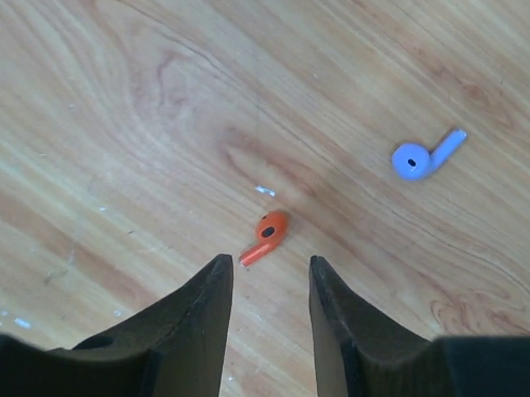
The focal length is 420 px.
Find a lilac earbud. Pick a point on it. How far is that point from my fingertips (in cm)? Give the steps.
Where the fingertips would meet: at (269, 267), depth ≈ 14.9 cm
Lilac earbud: at (413, 162), depth ≈ 18.0 cm
Ahead = object depth - fingertip depth = 18.0 - 14.9 = 3.1 cm
Right of the fingertips ≈ 6.1 cm
Down from the fingertips ≈ -4.1 cm
Straight-line distance = √(ahead² + right² + down²) = √(3.1² + 6.1² + (-4.1)²) = 8.0 cm
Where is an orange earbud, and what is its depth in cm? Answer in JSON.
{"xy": [271, 230], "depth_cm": 18.6}
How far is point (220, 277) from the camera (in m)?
0.122
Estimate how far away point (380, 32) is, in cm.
17.3
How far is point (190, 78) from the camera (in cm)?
18.3
